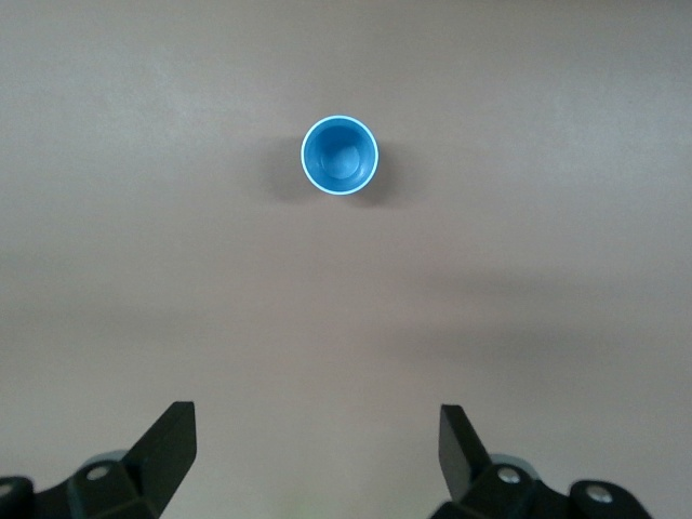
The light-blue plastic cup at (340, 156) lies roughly 40.4cm from the fingertips.
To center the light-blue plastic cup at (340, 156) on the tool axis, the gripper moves 0.4cm to the right and 14.8cm up.
